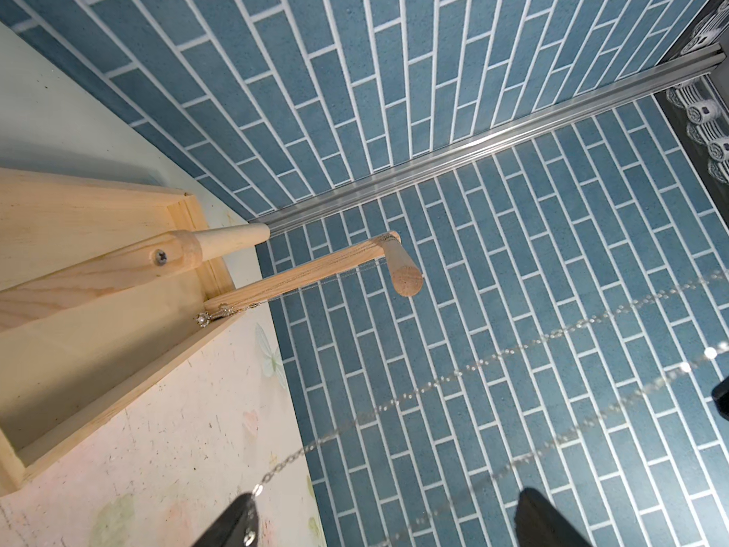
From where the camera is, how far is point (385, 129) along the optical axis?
1.950 ft

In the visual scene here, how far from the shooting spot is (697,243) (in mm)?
587

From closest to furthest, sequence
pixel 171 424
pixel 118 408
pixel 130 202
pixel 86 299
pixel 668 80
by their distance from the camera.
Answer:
pixel 86 299, pixel 118 408, pixel 171 424, pixel 130 202, pixel 668 80

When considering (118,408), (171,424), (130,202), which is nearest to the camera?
(118,408)

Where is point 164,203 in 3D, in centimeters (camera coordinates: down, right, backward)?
(-7.0, -21.7, -40.6)

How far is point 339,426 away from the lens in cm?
64.0

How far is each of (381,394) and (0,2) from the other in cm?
61.9

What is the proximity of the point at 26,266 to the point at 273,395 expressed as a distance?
0.353 meters

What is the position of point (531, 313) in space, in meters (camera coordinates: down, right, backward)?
(0.071, 0.305, -0.618)

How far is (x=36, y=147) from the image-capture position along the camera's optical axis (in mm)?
298

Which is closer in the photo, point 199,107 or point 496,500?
point 199,107

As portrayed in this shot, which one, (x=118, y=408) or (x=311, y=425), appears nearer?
(x=118, y=408)

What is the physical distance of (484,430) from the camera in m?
0.593

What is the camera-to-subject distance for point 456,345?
0.631 meters

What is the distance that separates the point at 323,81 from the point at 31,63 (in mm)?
279

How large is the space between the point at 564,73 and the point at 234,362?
0.675m

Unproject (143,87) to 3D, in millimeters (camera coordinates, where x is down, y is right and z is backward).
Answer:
(-191, -243, -420)

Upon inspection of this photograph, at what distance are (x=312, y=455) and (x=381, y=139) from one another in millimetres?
540

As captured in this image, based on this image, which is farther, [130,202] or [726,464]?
[726,464]

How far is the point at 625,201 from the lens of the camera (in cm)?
62.6

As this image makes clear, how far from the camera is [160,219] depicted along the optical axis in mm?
407

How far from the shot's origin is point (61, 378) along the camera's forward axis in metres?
0.246

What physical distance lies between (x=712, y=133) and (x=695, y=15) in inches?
7.72
